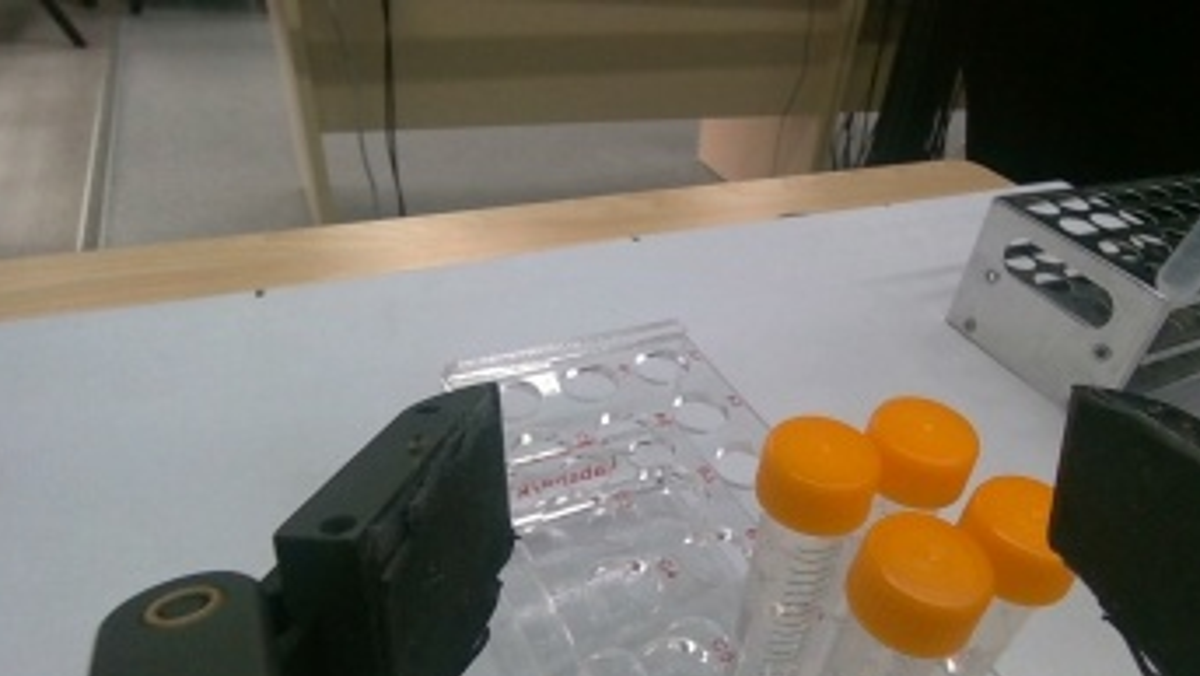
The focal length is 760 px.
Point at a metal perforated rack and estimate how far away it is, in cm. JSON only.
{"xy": [1061, 306], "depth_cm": 35.8}
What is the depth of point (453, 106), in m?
1.457
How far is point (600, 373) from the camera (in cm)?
22.7
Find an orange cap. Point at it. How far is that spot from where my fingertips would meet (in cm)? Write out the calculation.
Where the fingertips would meet: at (770, 433), depth ≈ 11.2 cm
Orange cap: at (918, 586), depth ≈ 11.1 cm
Forward = object depth − fingertip depth = 11.1 − 11.2 = -0.1 cm
Right of the fingertips ≈ 2.2 cm
Down from the fingertips ≈ 2.2 cm
Straight-line distance = √(forward² + right² + down²) = √((-0.1)² + 2.2² + 2.2²) = 3.1 cm
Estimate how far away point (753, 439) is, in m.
0.215
